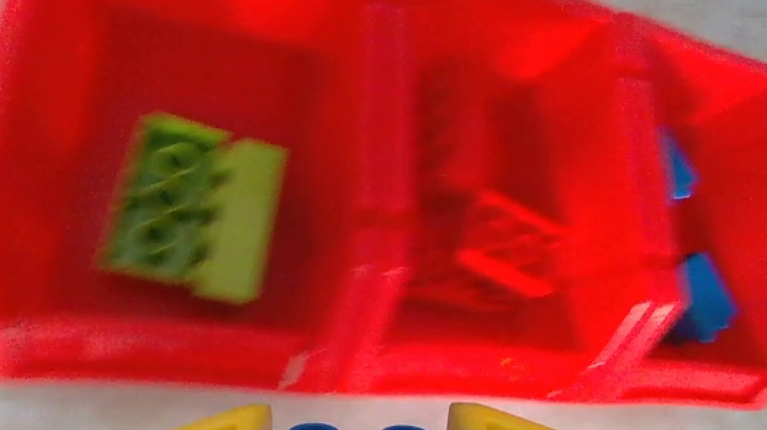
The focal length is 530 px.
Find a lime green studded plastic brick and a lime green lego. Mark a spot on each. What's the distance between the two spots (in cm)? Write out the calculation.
Lime green studded plastic brick: at (163, 211), depth ≈ 20.3 cm
Lime green lego: at (193, 225), depth ≈ 20.4 cm
Gap across the image ≈ 1.2 cm
Depth gap = 20.4 - 20.3 = 0.1 cm
Total distance = √(gap across the image² + depth gap²) = √(1.2² + 0.1²) = 1.2 cm
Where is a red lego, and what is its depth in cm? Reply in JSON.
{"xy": [484, 238], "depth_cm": 22.6}
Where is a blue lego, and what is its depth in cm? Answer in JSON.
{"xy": [712, 311], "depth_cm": 27.8}
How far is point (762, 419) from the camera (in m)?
0.318
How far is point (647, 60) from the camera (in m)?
0.242
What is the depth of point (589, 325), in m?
0.227
